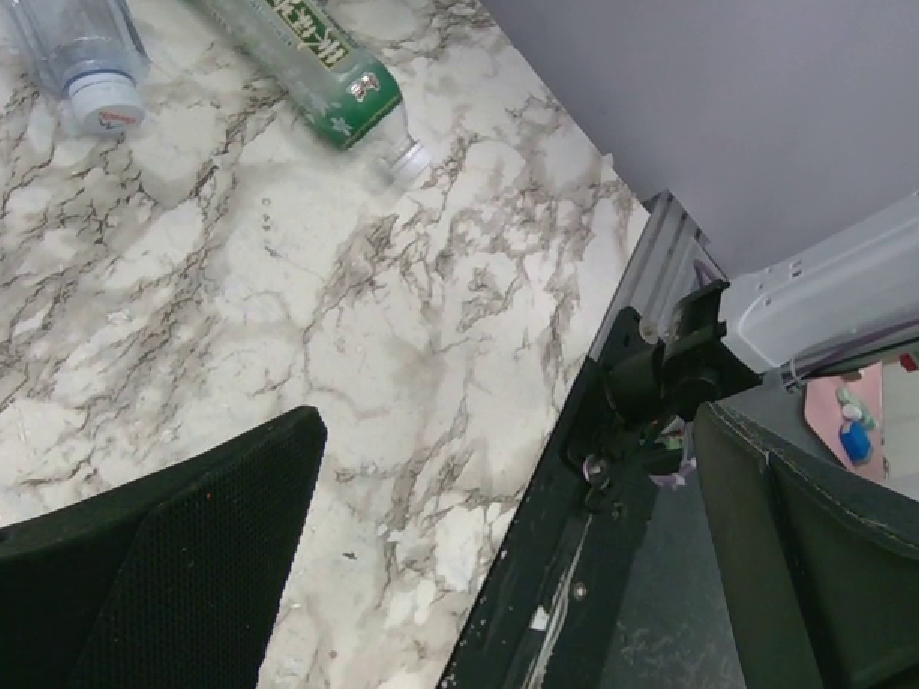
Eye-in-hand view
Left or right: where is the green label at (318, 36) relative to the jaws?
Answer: left
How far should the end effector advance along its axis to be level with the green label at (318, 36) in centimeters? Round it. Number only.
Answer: 34
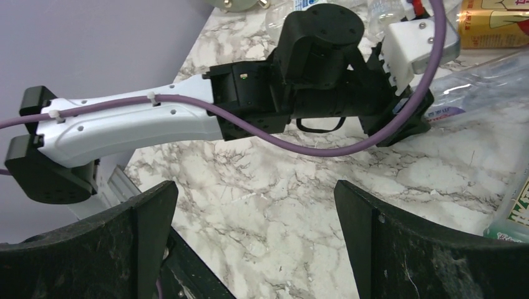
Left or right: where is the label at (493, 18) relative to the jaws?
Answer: right
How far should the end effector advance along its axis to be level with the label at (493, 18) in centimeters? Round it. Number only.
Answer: 26
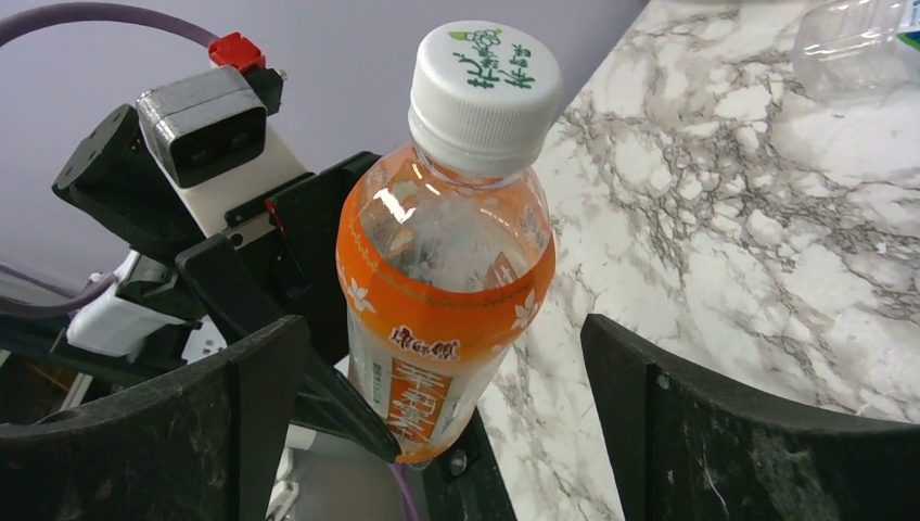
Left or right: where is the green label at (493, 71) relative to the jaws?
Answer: right
